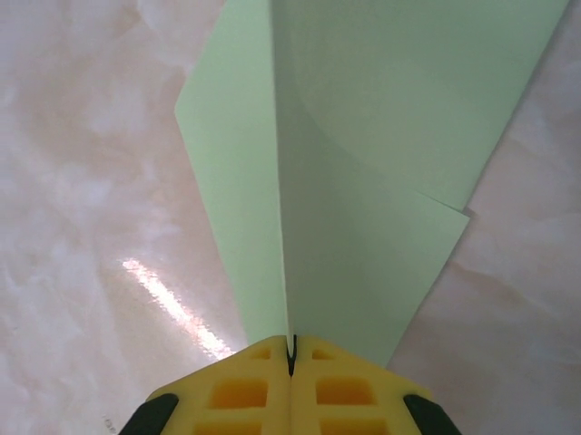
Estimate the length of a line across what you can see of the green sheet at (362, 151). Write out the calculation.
Physical span ≈ 9.7 cm
Opposite edges: (191, 76), (467, 198)
Span in the image = √((467 − 191)² + (198 − 76)²) = 302 px
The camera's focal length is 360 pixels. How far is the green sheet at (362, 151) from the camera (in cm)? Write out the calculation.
Distance = focal length × physical span / span in the image = 360 × 9.7 / 302 = 11.6 cm
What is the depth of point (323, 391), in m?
0.070
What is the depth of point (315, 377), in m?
0.070
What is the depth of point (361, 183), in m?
0.108
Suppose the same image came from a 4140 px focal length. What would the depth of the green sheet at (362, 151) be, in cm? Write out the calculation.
Distance = focal length × physical span / span in the image = 4140 × 9.7 / 302 = 133.0 cm
